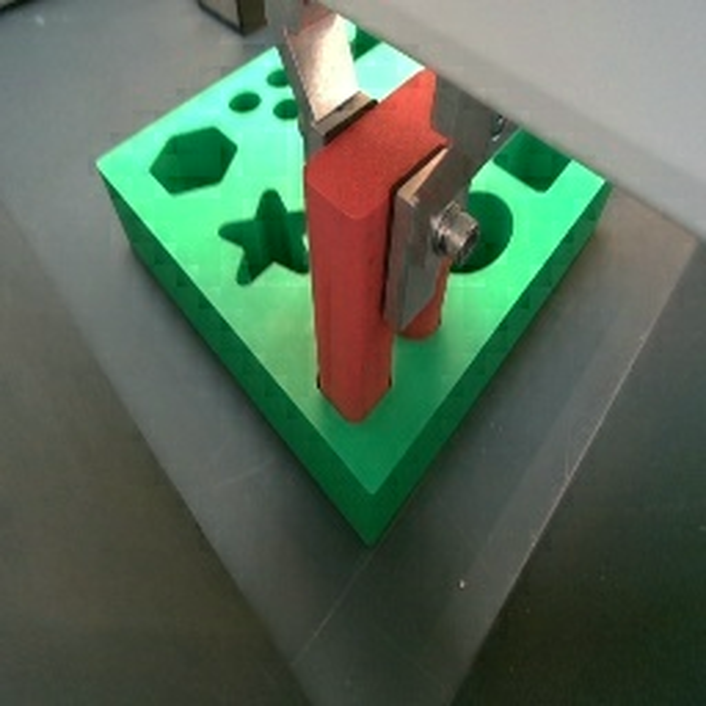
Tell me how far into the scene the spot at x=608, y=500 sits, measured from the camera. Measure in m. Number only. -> 0.210
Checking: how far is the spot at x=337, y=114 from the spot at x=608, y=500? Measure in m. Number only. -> 0.188
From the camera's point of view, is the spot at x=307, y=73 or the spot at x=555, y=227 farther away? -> spot at x=555, y=227
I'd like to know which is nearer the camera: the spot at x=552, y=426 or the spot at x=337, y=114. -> spot at x=337, y=114
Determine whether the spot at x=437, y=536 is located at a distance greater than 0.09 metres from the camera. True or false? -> True.
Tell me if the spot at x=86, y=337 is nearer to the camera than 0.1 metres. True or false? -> False.
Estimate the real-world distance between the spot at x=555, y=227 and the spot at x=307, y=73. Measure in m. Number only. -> 0.162
